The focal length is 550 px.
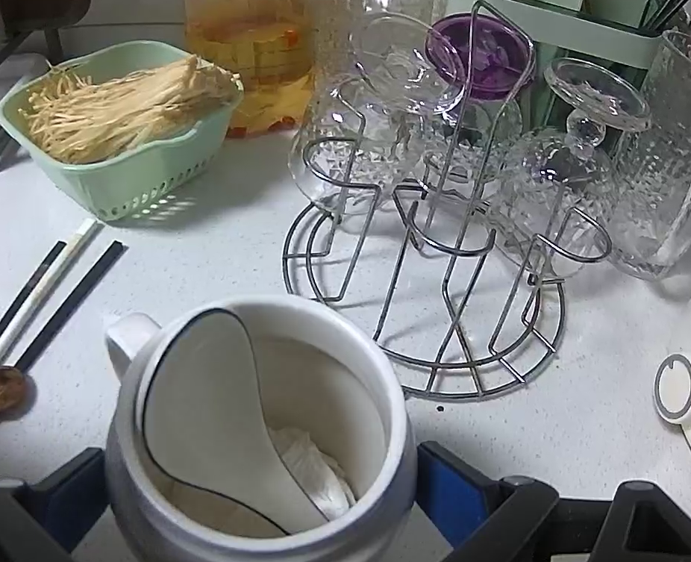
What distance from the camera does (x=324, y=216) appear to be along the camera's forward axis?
1.075ft

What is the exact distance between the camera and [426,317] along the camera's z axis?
29.8cm

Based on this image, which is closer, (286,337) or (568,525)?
(568,525)

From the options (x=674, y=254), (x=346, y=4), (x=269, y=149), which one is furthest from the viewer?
(x=269, y=149)

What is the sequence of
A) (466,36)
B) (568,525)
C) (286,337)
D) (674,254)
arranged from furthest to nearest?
(674,254)
(466,36)
(286,337)
(568,525)

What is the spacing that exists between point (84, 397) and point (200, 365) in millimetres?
157

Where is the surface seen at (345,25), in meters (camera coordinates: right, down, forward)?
(0.004, -0.165, 0.331)

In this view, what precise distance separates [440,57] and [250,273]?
0.15 metres

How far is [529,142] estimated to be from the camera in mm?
270

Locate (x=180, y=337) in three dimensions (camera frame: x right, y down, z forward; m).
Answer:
(-0.035, 0.012, 0.115)

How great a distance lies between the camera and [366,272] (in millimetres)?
316

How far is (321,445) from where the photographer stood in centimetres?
14.7

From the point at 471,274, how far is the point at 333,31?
0.601 feet

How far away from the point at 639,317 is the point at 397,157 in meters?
0.19

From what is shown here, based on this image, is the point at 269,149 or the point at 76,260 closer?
the point at 76,260

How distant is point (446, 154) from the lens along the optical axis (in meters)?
0.27

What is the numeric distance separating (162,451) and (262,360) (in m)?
0.04

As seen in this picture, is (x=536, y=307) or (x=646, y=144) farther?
(x=536, y=307)

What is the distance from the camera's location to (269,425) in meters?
0.15

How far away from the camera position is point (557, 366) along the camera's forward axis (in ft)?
0.95

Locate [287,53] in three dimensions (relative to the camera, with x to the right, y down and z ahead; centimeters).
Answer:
(-3.6, -15.9, 36.2)

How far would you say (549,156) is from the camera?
0.27 metres

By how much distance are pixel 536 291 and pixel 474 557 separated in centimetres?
26.4
